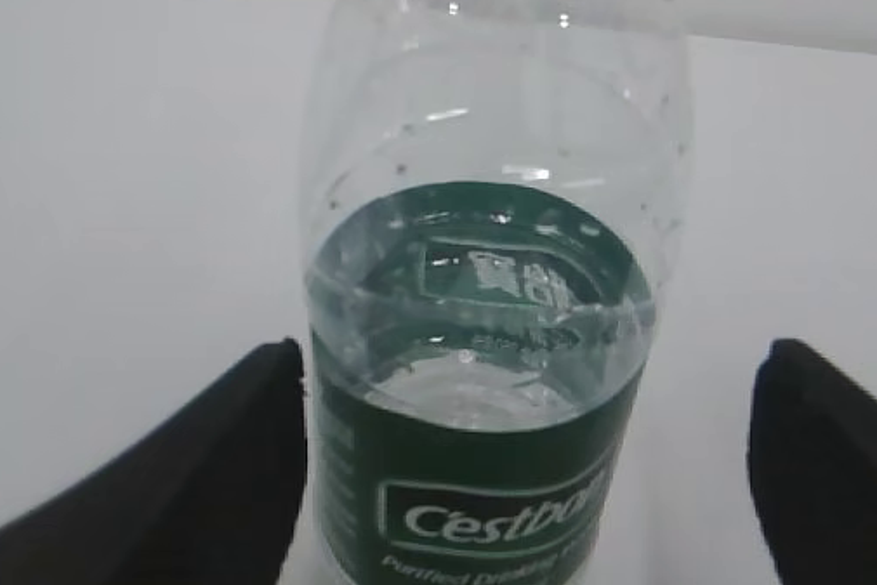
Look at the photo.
Q1. how much do we shift the wrist sideways to center the fingers on the bottle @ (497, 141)
Answer in millimetres. No need to be exact. Count left as positive.
A1. 7

Q2. what's the forward distance to the bottle from the fingertips along the approach axis
Answer in millimetres. No need to be exact.
A2. 201

